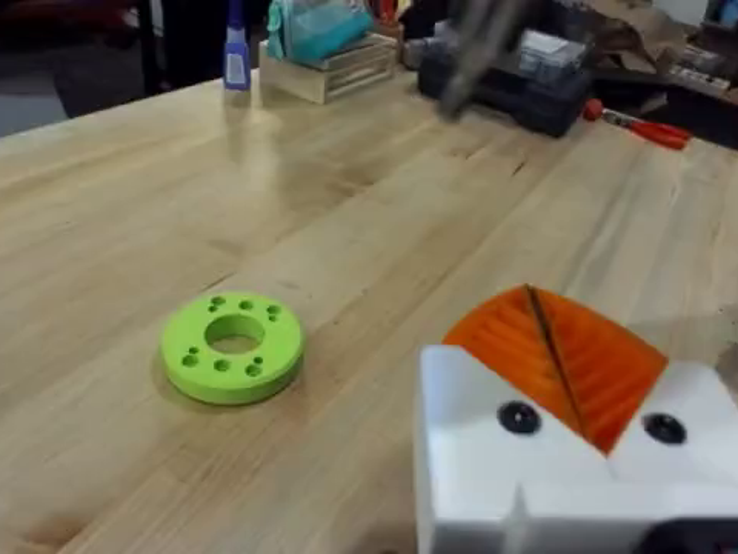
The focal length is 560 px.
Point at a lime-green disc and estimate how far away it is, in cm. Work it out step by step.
Location: (222, 377)
Opposite edges: (162, 348), (302, 348)
Size in the image = 302 - 162 = 140 px
Real size ≈ 8.5 cm
Distance from the camera = focal length × real size / size in the image = 560 × 8.5 / 140 = 34.0 cm
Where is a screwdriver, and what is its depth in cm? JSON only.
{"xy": [666, 136], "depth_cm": 82.3}
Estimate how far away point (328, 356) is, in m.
0.388
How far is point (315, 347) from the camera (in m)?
0.393
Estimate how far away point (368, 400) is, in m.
0.362
